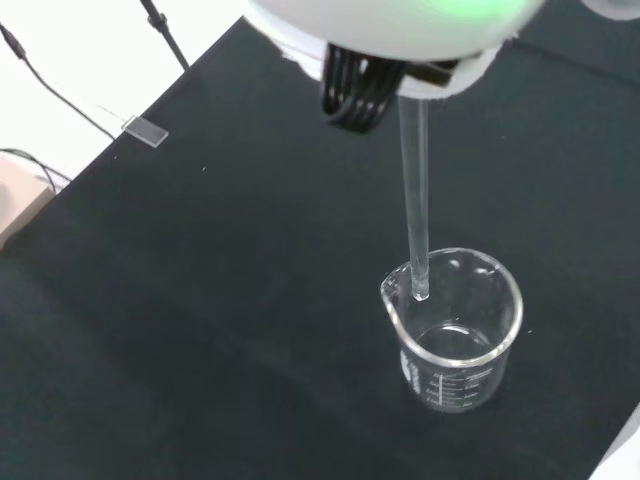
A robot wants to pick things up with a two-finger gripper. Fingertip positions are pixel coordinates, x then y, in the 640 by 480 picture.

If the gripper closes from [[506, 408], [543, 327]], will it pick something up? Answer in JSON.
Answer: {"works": false, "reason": "slips"}

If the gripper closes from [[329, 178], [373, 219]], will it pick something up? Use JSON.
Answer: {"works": false, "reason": "misses"}

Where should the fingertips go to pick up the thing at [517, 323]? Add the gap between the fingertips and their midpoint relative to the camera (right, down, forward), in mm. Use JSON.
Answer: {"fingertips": [[371, 159], [455, 161]], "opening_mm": 31, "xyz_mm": [33, -30, 227]}

